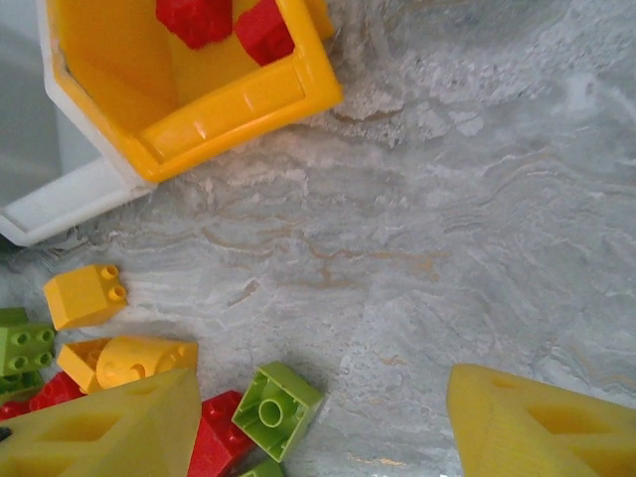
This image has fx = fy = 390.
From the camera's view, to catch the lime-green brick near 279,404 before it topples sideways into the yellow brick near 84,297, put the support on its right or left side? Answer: left
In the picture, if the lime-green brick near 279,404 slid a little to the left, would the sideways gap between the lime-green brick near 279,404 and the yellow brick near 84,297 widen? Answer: no
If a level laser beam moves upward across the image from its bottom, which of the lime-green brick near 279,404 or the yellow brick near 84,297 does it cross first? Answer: the lime-green brick
